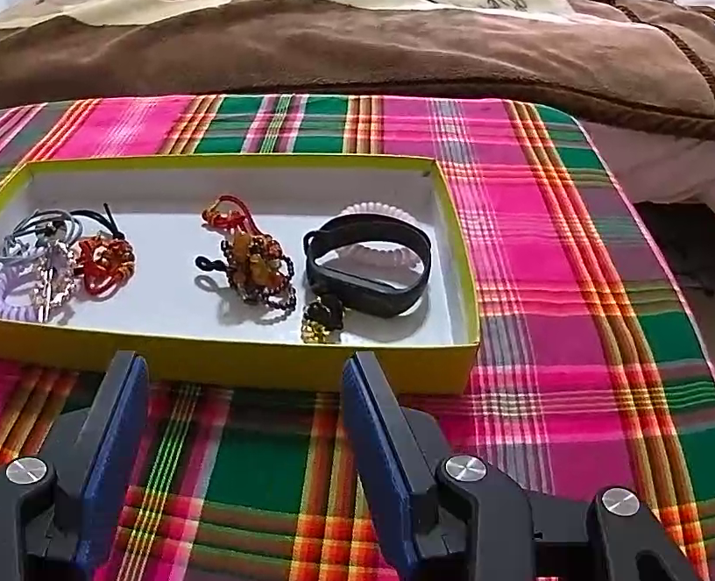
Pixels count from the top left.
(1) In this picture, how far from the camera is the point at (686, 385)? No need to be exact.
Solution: 24 centimeters
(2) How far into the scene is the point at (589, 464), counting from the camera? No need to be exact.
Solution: 21 centimeters
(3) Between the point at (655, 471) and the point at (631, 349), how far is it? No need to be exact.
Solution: 7 centimeters
